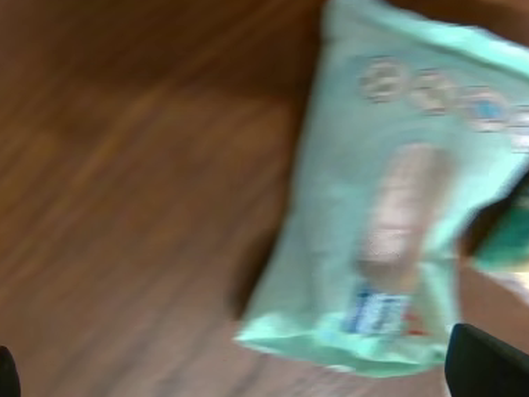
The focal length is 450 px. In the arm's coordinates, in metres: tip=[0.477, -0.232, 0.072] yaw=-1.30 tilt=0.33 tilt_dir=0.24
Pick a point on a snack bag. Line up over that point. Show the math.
Snack bag: at (439, 105)
Going straight down, the gripper lands at: (217, 281)
Offset right in the picture ~ 0.068 m
Offset up in the picture ~ 0.062 m
Picture right, in the arm's axes = (cos(yaw), sin(yaw)) = (cos(-1.30), sin(-1.30)) = (0.267, -0.964)
Picture up, in the arm's axes = (-sin(yaw), cos(yaw)) = (0.964, 0.267)
Move = offset right * picture right + offset up * picture up = 0.068 * (0.267, -0.964) + 0.062 * (0.964, 0.267) = (0.078, -0.049) m
New position = tip + move = (0.477, -0.232) + (0.078, -0.049) = (0.555, -0.281) m
Length of the move = sqrt(0.078**2 + (-0.049)**2) = 0.092 m
Lined up before moving (within 0.02 m)? 0.092 >= 0.02, so no
